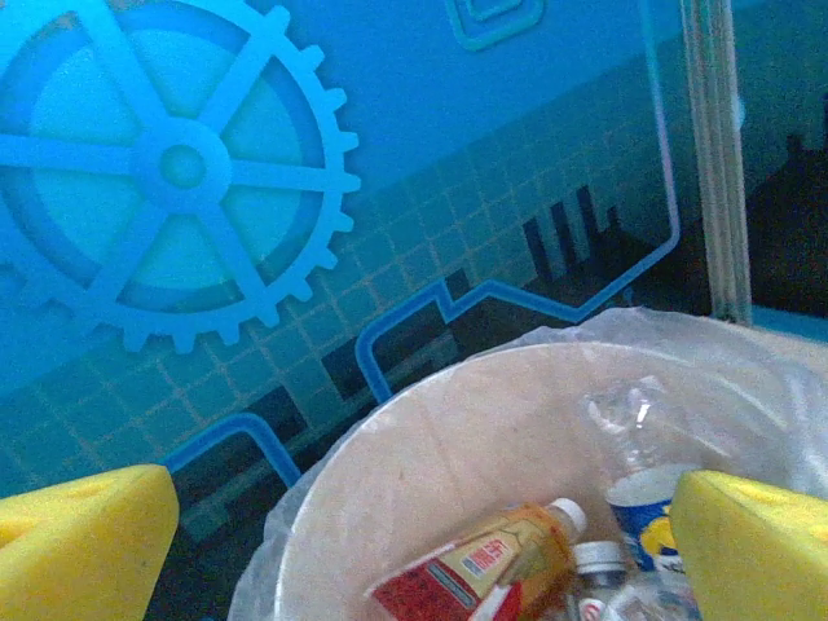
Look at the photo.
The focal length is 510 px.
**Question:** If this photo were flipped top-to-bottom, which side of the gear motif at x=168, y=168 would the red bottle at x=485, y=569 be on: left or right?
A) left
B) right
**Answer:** B) right

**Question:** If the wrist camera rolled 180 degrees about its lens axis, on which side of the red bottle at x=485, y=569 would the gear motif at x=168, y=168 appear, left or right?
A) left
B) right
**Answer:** B) right

